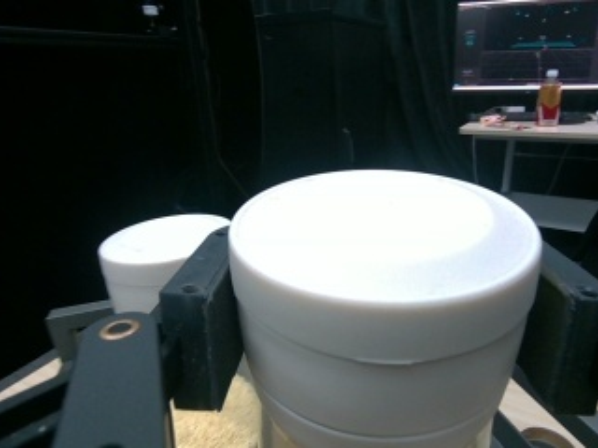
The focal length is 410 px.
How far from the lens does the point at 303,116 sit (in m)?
1.704

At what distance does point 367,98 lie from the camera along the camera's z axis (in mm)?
1859

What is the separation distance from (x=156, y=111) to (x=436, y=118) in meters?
1.264

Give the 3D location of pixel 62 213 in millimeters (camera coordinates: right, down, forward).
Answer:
(-611, -27, 1108)

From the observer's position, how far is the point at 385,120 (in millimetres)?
2053

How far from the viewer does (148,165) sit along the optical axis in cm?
131.3

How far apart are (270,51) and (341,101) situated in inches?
14.04

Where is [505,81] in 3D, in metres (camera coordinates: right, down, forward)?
(0.890, -0.617, 1.674)

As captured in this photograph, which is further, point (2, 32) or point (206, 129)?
point (206, 129)

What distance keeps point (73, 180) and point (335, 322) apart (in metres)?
1.226

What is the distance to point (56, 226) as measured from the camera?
1.100 meters

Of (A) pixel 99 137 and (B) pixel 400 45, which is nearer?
(A) pixel 99 137

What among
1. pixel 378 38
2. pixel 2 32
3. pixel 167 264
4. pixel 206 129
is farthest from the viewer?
pixel 378 38

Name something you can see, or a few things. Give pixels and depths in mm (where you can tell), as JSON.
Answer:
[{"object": "lid", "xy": [385, 252]}, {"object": "bottle", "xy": [550, 99], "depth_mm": 1371}]

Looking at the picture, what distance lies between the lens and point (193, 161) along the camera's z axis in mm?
1382

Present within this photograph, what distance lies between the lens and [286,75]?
66.27 inches

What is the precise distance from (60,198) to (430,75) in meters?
1.579

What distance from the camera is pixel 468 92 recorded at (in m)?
1.787
